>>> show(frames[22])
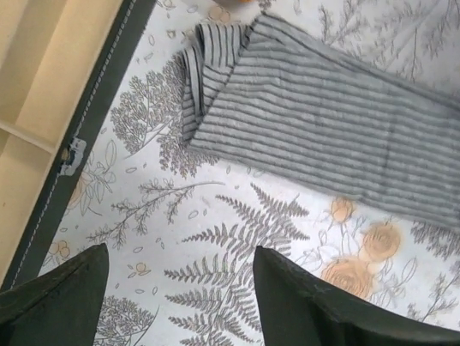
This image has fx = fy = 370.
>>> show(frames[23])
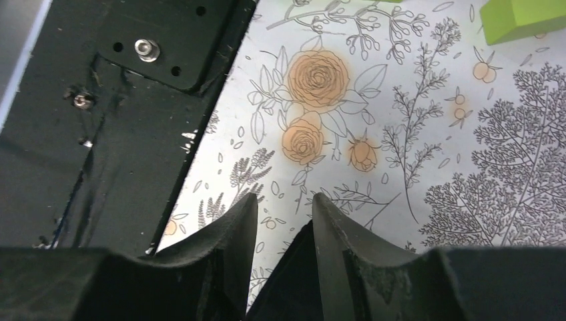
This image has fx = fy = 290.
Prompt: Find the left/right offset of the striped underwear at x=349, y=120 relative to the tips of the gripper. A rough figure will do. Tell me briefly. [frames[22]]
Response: About 13cm right.

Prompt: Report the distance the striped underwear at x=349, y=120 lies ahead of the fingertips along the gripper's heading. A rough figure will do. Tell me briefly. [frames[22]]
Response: Something like 15cm.

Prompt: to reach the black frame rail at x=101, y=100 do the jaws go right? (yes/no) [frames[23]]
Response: no

